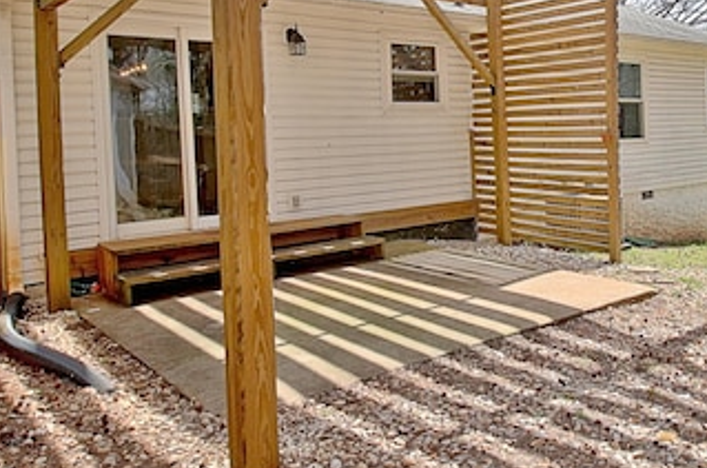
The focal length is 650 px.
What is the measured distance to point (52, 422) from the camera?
3548mm

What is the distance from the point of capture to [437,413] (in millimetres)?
3272

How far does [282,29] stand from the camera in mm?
7144

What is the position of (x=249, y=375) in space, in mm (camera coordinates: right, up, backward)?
(-360, -517, -2699)

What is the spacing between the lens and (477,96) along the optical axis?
8.18m

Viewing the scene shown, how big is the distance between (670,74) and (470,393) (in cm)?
982

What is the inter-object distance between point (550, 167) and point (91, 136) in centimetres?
452

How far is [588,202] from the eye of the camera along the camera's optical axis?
665cm

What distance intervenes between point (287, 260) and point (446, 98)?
332cm

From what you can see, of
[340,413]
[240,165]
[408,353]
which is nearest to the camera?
[240,165]

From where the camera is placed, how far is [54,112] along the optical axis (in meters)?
5.35

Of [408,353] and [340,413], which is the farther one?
[408,353]

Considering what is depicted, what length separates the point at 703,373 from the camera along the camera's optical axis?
3.50m

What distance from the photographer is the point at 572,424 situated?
3014 mm

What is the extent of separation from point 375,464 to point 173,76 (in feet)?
15.9

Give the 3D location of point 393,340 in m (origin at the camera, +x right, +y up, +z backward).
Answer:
(0.29, -0.66, -4.32)

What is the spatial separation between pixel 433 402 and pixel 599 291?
2.34 meters

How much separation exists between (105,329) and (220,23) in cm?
310

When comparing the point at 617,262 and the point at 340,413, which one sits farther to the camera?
the point at 617,262

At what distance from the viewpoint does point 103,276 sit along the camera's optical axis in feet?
20.5

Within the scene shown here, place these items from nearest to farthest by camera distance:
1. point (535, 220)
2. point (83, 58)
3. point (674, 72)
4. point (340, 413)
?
point (340, 413) < point (83, 58) < point (535, 220) < point (674, 72)

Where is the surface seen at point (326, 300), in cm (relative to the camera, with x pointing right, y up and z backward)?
(-16, -50, -541)

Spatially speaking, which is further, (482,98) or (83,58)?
(482,98)
